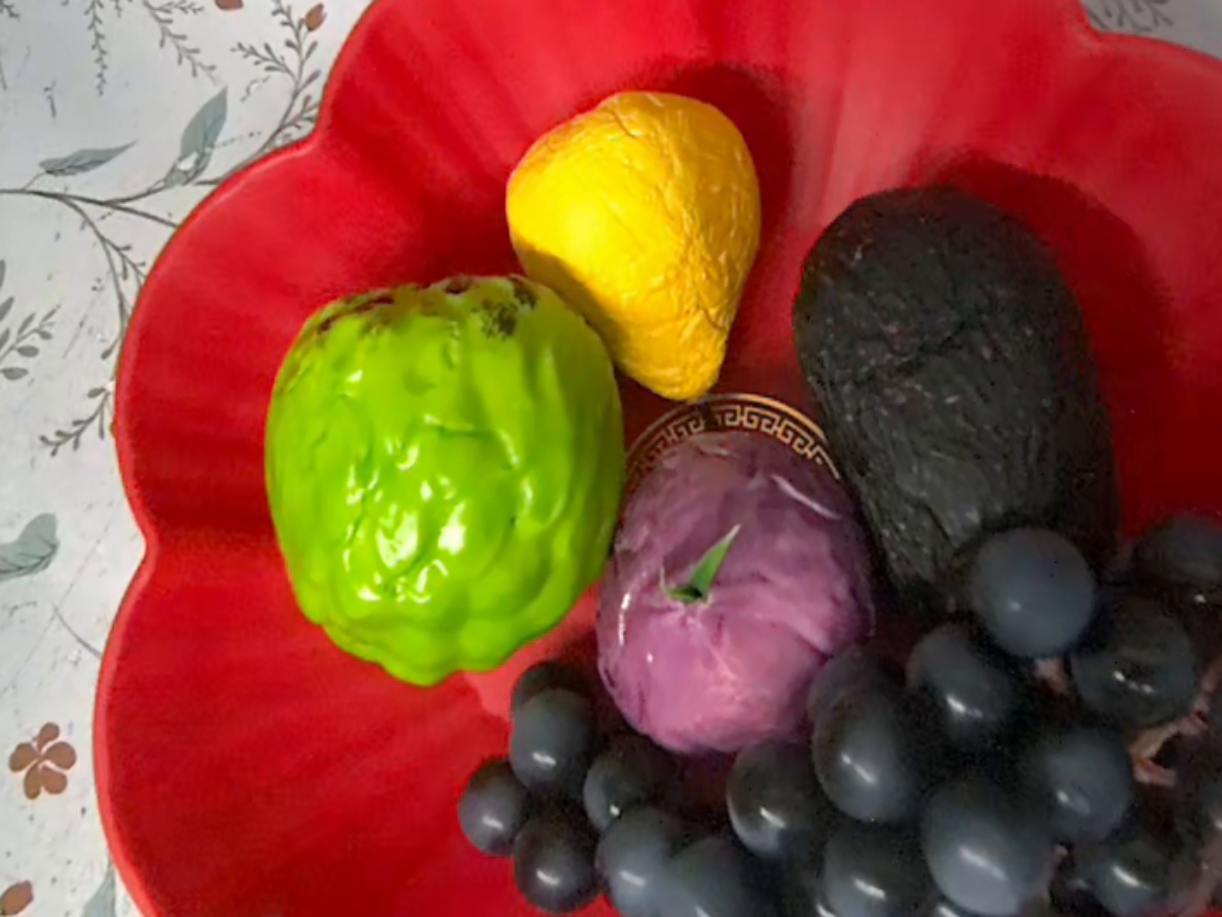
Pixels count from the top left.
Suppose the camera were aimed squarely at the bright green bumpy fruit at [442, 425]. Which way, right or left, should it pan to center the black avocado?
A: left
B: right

B: right

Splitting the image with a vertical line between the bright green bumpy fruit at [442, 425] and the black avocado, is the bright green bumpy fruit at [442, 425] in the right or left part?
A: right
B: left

B: left

